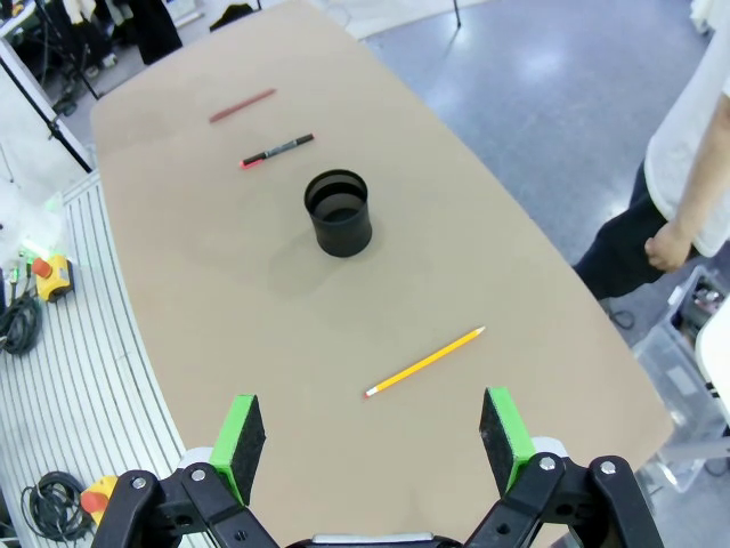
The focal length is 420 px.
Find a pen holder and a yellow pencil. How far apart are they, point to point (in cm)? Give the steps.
Pen holder: pixel (335, 196), depth ≈ 56.5 cm
Yellow pencil: pixel (470, 336), depth ≈ 53.1 cm
Difference in the image plane ≈ 25.9 cm
Depth difference = 56.5 - 53.1 = 3.4 cm
Straight-line distance = √(difference in the image plane² + depth difference²) = √(25.9² + 3.4²) = 26.1 cm
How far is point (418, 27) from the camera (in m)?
2.19
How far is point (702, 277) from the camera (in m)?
1.28
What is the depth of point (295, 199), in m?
0.64
